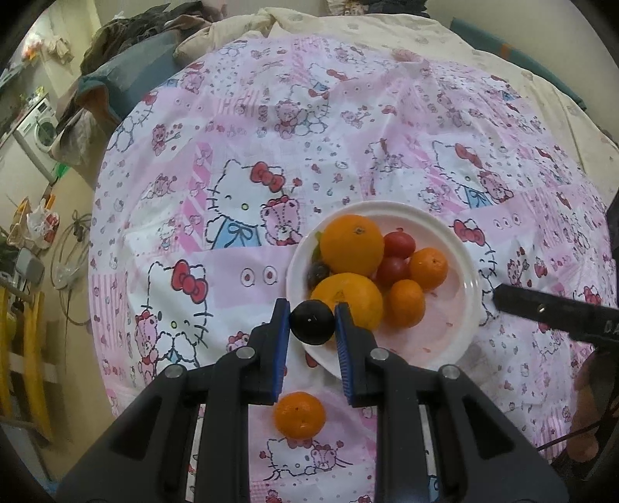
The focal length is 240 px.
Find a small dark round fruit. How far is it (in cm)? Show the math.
Location: (312, 320)
Edge pixels: (296, 306), (329, 339)
Size in the image = sqrt((329 - 296)^2 + (339 - 306)^2) = 47 px
Physical size ≈ 2.4 cm
Distance = focal length * physical size / size in the image = 240 * 2.4 / 47 = 12.3 cm
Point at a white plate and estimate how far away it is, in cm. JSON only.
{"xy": [443, 334], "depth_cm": 19.6}
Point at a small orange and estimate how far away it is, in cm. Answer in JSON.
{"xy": [300, 416], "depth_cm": 14.8}
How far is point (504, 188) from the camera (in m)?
0.266
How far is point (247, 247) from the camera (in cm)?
23.7
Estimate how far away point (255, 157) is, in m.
0.299
